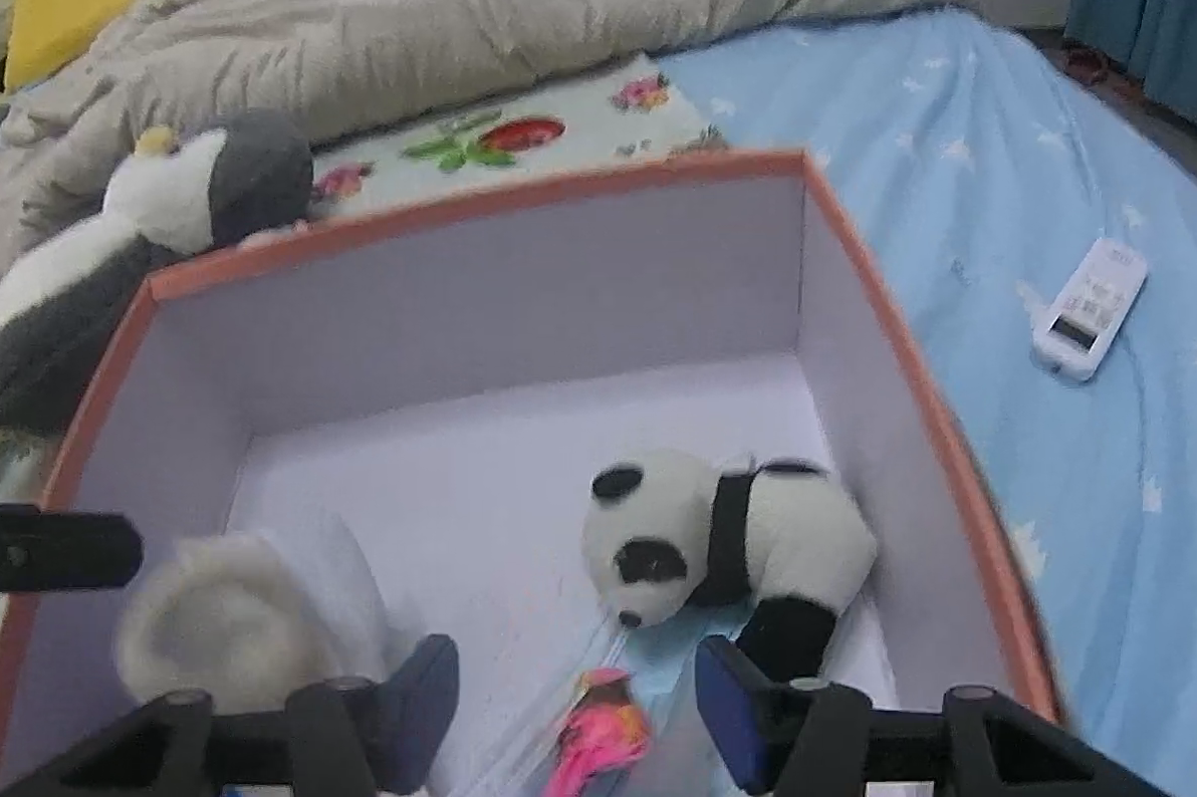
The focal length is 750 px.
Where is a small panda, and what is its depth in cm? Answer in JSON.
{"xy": [673, 535], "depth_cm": 25.1}
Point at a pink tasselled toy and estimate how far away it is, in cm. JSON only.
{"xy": [606, 725], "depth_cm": 23.7}
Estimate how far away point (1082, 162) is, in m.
0.441
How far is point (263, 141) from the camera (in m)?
0.436
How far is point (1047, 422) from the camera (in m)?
0.317
